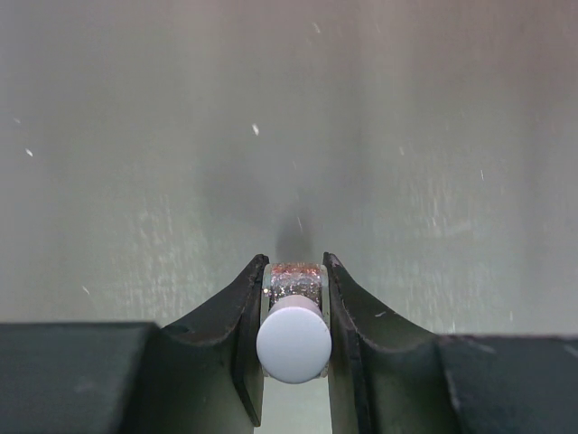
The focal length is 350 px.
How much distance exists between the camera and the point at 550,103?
15.9 cm

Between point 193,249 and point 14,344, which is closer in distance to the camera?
point 14,344

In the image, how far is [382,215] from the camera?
16.4cm

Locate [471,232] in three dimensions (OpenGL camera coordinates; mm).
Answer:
(84, -7, -165)

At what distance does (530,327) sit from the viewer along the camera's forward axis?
171mm

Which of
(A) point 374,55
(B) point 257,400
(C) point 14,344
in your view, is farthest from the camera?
(A) point 374,55

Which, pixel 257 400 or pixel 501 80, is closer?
pixel 257 400

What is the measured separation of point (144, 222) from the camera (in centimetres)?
16.5

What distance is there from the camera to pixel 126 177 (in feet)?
0.532

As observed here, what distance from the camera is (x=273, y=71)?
157 millimetres

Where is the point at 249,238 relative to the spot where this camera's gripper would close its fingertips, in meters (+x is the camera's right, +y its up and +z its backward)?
(-0.021, 0.009, -0.016)

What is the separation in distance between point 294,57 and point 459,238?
0.112 m

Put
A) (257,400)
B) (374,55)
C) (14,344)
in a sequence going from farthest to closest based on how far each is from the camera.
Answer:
1. (374,55)
2. (257,400)
3. (14,344)

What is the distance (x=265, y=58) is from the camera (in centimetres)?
15.6

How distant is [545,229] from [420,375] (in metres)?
0.164

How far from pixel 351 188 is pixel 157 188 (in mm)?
90

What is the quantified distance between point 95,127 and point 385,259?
147 millimetres

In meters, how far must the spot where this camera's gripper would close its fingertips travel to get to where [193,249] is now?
0.051

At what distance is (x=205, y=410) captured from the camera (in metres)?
0.058

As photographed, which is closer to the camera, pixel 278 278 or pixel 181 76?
pixel 278 278

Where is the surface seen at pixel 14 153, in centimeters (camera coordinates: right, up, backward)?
(-12.8, 3.0, -16.1)

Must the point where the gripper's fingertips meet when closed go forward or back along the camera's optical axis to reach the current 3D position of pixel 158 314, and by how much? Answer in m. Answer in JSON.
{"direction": "forward", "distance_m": 0.020}

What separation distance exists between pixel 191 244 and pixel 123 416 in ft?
0.447

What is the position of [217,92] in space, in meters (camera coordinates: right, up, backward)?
(-0.034, 0.056, -0.158)

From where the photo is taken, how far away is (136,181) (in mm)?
162

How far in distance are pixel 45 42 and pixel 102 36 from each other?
0.025 metres

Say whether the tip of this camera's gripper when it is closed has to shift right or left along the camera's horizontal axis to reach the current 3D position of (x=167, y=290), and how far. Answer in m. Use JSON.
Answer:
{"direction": "left", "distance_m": 0.061}
